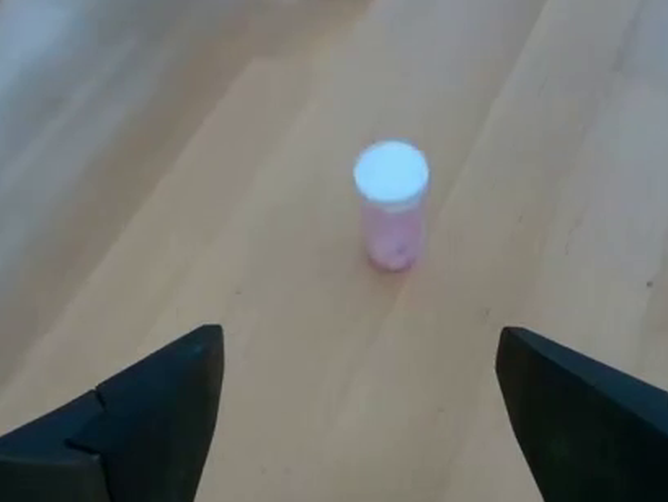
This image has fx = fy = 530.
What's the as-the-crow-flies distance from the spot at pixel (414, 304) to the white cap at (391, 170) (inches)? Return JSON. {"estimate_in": 2.6}
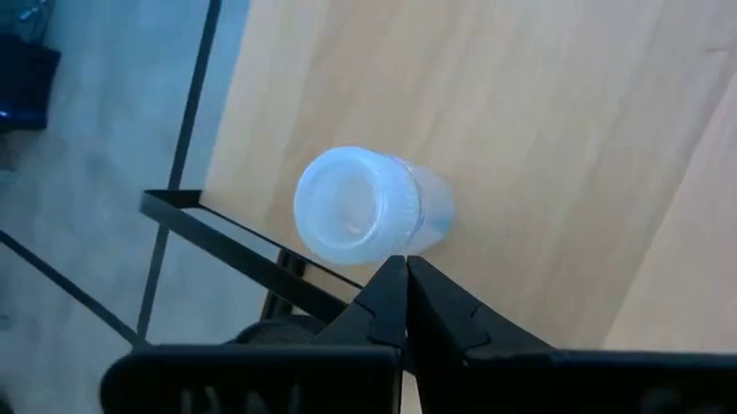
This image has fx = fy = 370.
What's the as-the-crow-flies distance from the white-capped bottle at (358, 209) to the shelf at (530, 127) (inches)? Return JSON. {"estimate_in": 2.9}
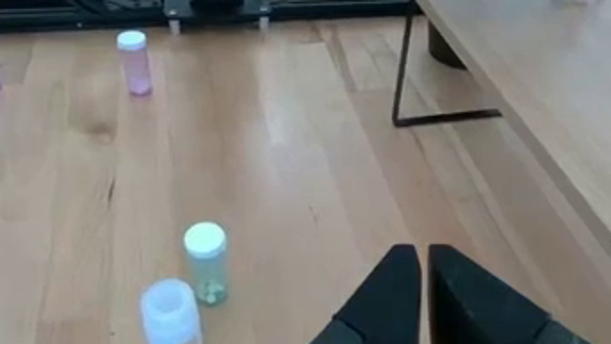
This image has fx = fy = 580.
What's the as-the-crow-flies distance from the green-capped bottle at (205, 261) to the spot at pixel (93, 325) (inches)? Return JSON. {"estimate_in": 3.7}
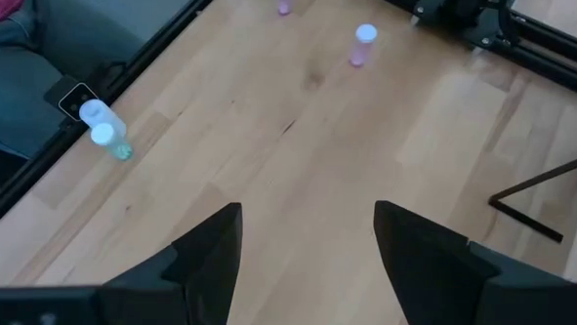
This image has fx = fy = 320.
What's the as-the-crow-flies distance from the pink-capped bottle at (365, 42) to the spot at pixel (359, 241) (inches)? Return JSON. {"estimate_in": 10.4}
